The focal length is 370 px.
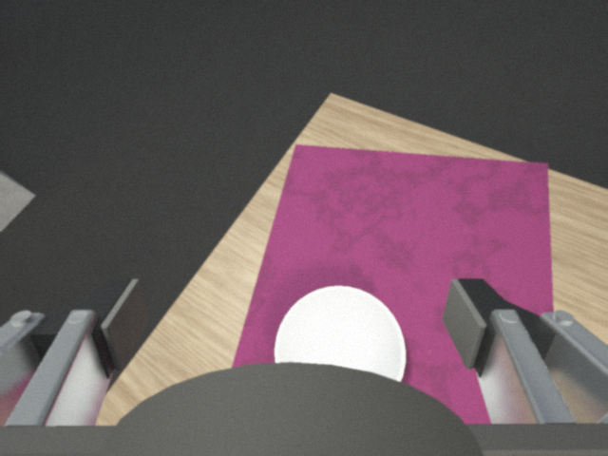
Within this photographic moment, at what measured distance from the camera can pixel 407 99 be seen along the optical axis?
50.33 inches

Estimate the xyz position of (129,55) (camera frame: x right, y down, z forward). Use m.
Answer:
(-0.789, -0.780, 1.663)

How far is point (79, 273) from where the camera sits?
3.966 ft

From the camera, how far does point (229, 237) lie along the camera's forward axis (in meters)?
0.43

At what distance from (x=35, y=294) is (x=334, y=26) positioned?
148.1cm

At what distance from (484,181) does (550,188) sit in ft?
0.21

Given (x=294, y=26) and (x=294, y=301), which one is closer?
(x=294, y=301)

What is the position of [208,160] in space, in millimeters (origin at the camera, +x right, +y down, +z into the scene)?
(-342, -244, 1319)

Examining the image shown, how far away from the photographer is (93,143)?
1459mm

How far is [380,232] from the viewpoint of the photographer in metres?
0.40

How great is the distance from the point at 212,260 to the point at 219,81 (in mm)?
1257

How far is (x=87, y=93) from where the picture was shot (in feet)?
5.25

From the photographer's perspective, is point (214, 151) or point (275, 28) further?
point (275, 28)

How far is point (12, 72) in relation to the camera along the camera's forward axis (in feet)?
5.80

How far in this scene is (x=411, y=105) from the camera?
4.142ft

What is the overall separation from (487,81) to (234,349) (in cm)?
128.0

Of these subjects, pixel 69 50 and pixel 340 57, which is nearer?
pixel 340 57

